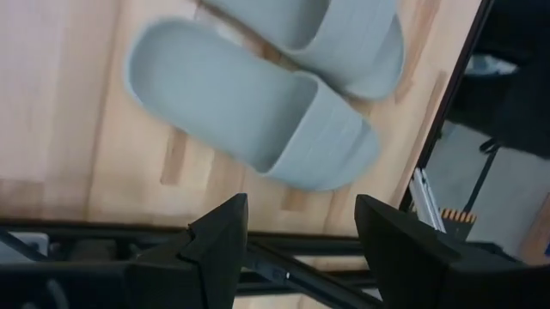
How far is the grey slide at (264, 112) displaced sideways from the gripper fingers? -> left by 0.9 inches
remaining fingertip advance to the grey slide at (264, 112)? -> 5.6 inches
